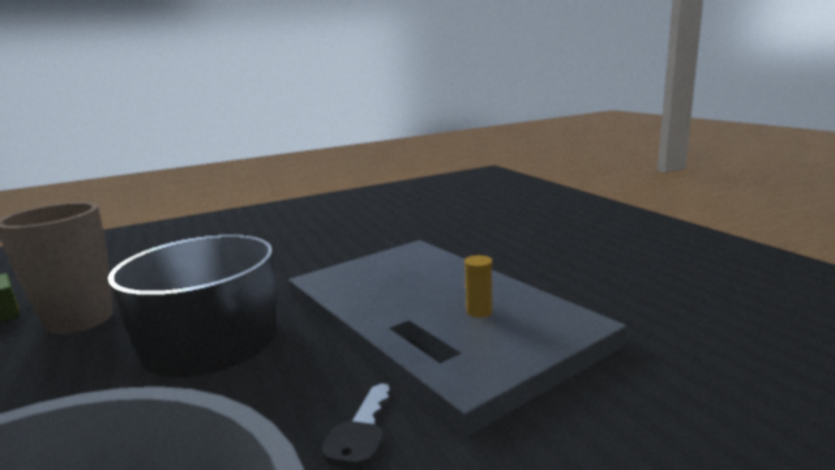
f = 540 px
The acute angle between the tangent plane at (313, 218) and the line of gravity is 90 deg.
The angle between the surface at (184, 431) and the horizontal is 83 deg.
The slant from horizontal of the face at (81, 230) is 88 deg.
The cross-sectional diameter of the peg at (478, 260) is 0.5 in.
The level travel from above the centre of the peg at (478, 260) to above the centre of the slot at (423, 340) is 1.5 in.
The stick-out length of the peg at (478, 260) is 1.1 in.
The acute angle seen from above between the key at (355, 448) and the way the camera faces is 17 deg.
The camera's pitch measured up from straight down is 71 deg.
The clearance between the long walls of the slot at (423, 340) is 0.5 in.
